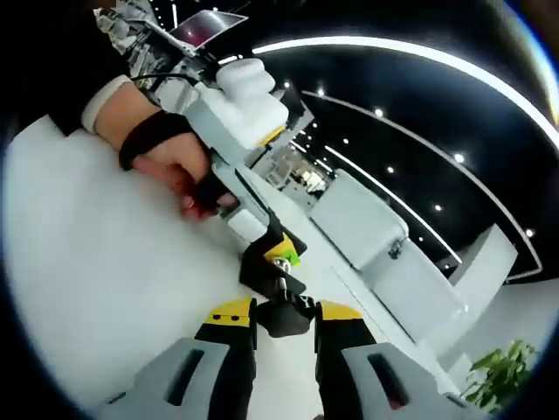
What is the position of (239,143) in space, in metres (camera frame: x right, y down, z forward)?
(-0.033, -0.047, 0.120)

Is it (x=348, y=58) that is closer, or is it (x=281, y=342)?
(x=281, y=342)

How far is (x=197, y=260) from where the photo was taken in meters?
0.126

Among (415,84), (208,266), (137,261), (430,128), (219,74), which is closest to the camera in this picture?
(137,261)

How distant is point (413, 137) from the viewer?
2.349 m

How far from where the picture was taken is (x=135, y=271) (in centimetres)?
7.3

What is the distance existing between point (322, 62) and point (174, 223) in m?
3.877

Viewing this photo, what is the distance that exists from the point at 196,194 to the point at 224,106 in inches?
2.94

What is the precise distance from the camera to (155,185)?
0.147 metres

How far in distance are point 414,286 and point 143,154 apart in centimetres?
78.0

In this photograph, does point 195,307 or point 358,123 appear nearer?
point 195,307

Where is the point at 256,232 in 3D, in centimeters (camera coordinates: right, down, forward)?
(-2.6, 1.8, 15.0)

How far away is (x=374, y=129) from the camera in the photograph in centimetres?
348.9

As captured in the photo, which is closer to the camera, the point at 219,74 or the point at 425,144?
the point at 219,74

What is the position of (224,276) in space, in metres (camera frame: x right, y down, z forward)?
(-0.051, 0.053, 0.135)

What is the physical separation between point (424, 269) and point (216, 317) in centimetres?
70.0

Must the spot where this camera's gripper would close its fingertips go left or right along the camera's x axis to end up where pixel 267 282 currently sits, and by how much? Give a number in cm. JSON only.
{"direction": "left", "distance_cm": 2.8}

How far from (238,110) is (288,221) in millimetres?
387

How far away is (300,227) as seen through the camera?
0.548 metres

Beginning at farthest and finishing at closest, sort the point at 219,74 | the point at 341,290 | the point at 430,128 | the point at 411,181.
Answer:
the point at 411,181 > the point at 430,128 > the point at 341,290 > the point at 219,74

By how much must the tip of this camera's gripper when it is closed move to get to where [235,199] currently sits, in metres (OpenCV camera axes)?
(-0.052, -0.065, 0.014)

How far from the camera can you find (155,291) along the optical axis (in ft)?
0.249

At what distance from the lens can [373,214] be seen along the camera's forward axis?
0.690 metres

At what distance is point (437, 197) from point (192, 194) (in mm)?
4552

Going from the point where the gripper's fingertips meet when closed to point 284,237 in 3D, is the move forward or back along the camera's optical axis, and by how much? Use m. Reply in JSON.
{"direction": "forward", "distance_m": 0.041}

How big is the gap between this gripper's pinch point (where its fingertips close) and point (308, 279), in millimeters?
149

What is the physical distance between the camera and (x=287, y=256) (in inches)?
6.88
